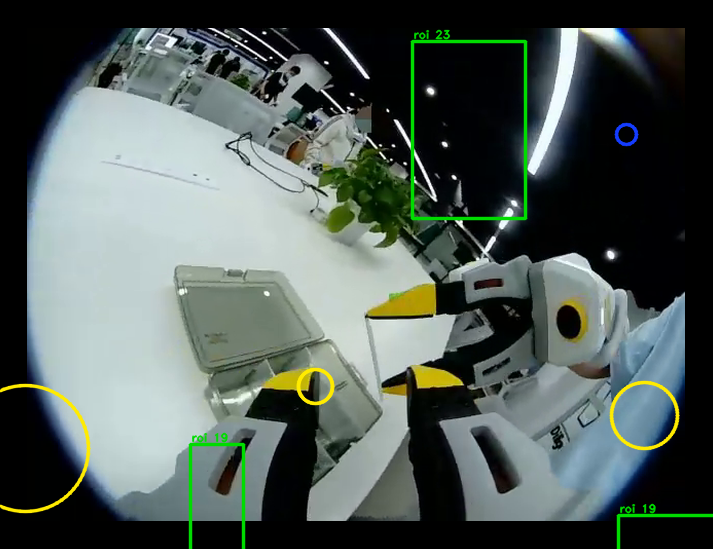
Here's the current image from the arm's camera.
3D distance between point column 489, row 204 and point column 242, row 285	552.6 centimeters.
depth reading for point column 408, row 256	173.3 centimeters.
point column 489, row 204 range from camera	439.6 centimeters.
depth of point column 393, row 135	476.7 centimeters.
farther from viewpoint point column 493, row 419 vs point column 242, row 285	Point column 242, row 285.
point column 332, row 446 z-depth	15.8 centimeters.
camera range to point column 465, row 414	6.3 centimeters.
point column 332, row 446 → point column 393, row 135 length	600.0 centimeters.
